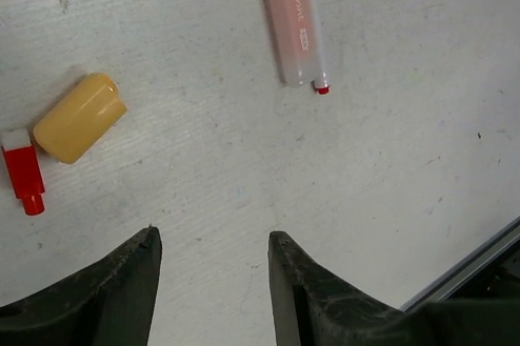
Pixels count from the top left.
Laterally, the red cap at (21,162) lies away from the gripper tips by 0.087 m left.
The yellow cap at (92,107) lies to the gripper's left.
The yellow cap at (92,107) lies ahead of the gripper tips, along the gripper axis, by 0.065 m.
